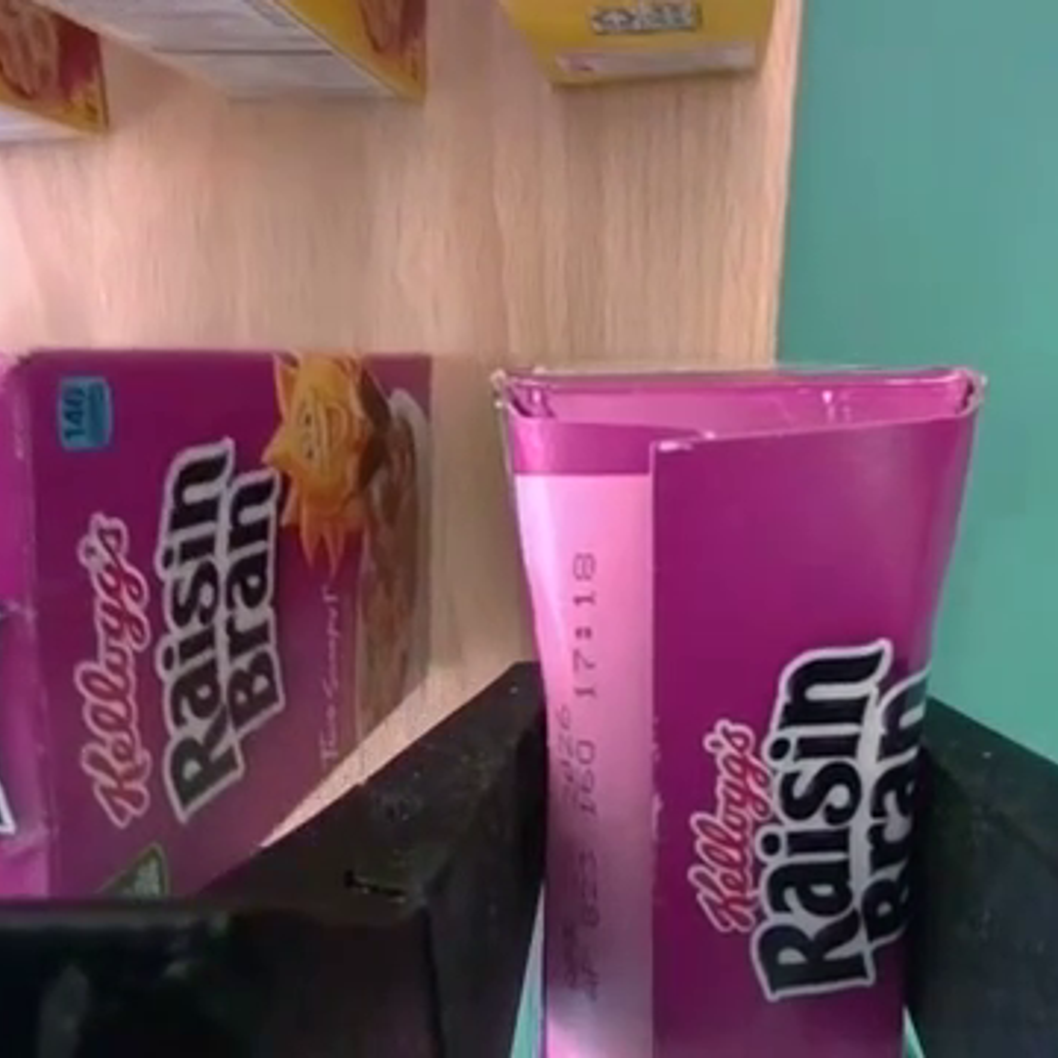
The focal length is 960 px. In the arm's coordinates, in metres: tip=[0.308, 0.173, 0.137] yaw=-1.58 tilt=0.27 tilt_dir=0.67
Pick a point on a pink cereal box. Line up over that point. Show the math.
Pink cereal box: at (756, 706)
Where the gripper would land: (698, 704)
Error right in the picture ≈ 0.007 m
Error up in the picture ≈ 0.010 m
Picture right, in the arm's axes = (cos(yaw), sin(yaw)) = (cos(-1.58), sin(-1.58)) = (-0.009, -1.000)
Picture up, in the arm's axes = (-sin(yaw), cos(yaw)) = (1.000, -0.009)
Move = error right * picture right + error up * picture up = 0.007 * (-0.009, -1.000) + 0.010 * (1.000, -0.009) = (0.010, -0.007) m
New position = tip + move = (0.308, 0.173) + (0.010, -0.007) = (0.318, 0.166) m
Distance to move = sqrt(0.010^2 + (-0.007)^2) = 0.012 m
Lined up before moving (within 0.02 m)? 0.012 < 0.02, so yes
